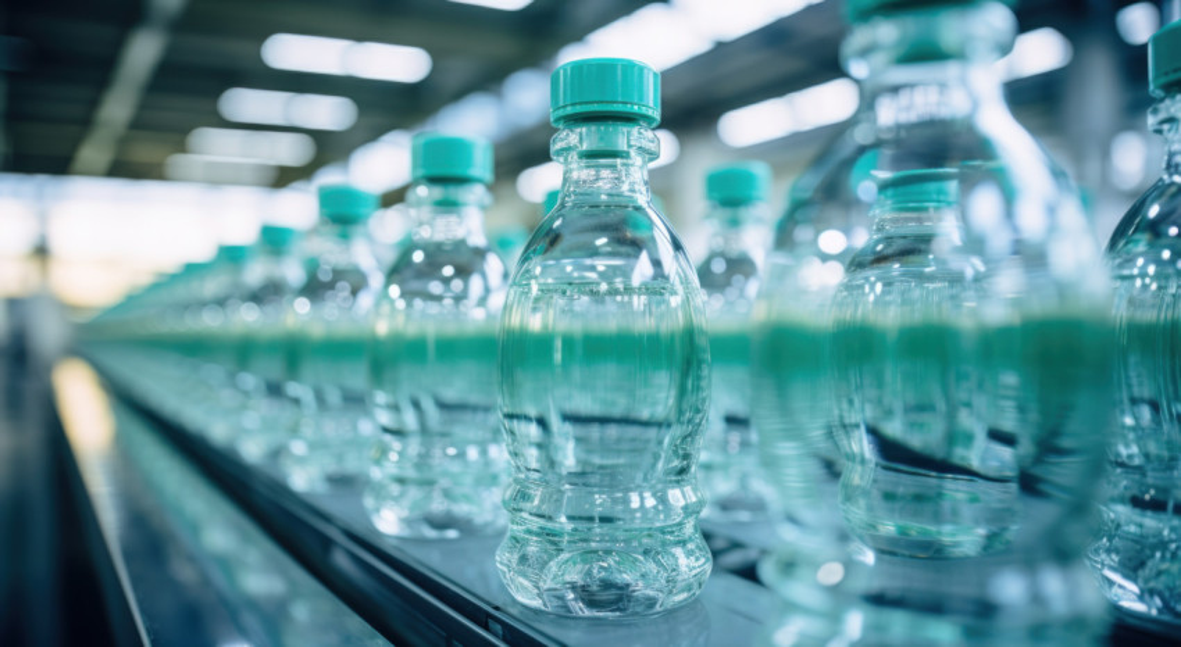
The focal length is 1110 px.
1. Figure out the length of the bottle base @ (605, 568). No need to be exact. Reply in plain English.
It's about 3 inches long.
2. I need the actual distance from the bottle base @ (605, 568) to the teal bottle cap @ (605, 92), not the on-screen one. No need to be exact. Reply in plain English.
About 6 inches apart.
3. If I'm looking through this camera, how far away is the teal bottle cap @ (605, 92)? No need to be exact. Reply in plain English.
I'd say 13 inches.
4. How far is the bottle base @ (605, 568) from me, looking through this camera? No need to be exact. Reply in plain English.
Depth: 14 inches.
